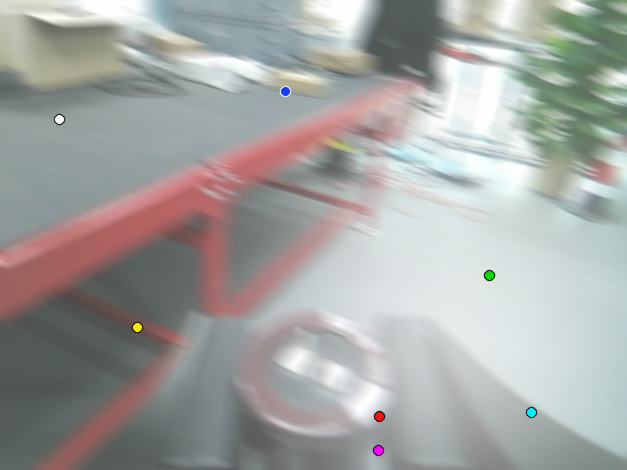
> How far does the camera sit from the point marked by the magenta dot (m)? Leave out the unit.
0.10
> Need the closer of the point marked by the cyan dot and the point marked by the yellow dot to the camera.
point marked by the cyan dot
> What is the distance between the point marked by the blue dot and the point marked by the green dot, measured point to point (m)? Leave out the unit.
1.31
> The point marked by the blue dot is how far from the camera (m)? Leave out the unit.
1.78
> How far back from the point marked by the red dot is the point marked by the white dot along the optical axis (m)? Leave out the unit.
1.08
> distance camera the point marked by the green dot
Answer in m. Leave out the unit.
2.31
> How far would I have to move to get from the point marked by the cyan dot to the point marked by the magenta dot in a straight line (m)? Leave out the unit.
0.03
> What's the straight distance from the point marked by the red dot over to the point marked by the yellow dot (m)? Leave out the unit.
1.85
